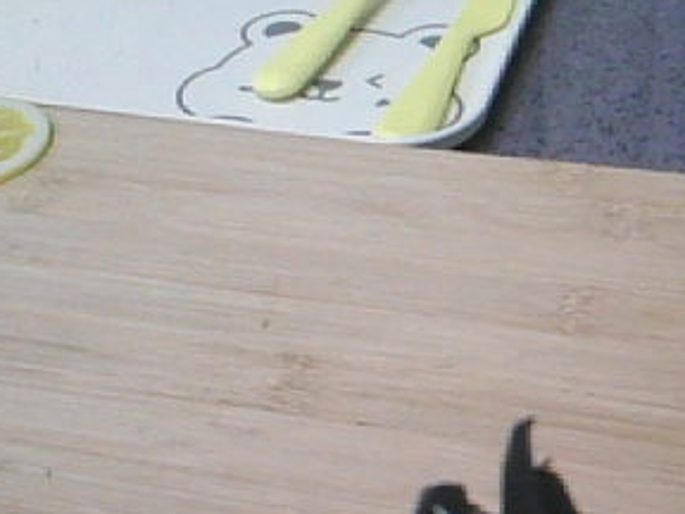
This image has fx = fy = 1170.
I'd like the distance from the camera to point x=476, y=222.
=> approx. 0.370 meters
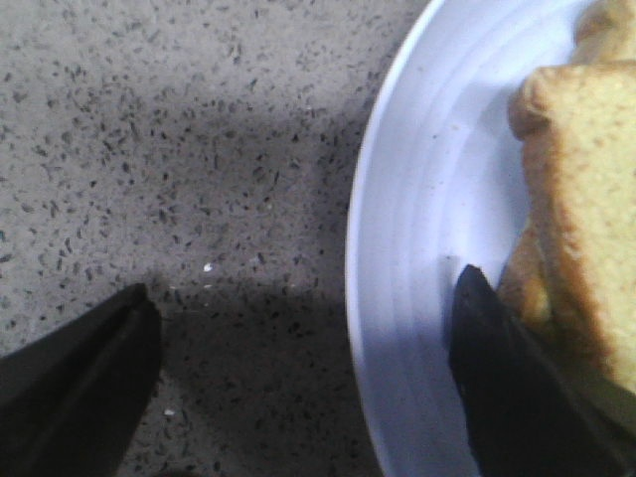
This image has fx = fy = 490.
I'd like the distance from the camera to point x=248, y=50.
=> approx. 0.142 meters
